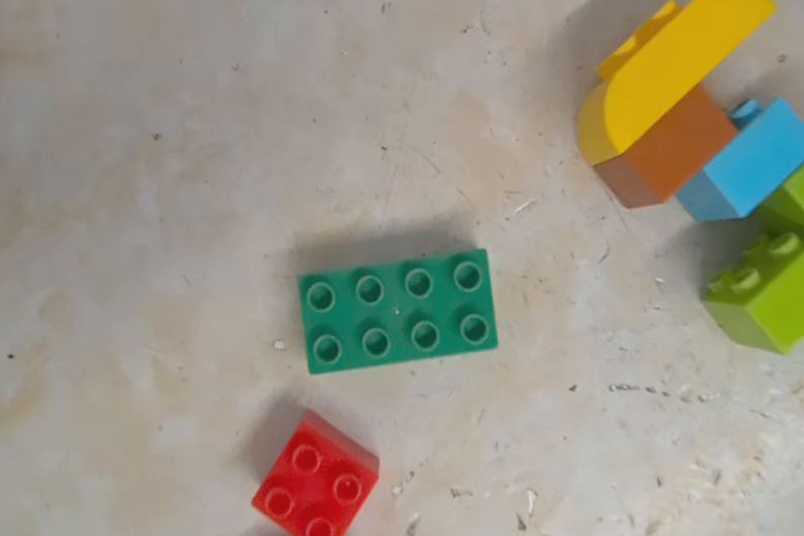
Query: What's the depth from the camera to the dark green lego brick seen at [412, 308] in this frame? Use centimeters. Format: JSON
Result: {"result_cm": 22.3}
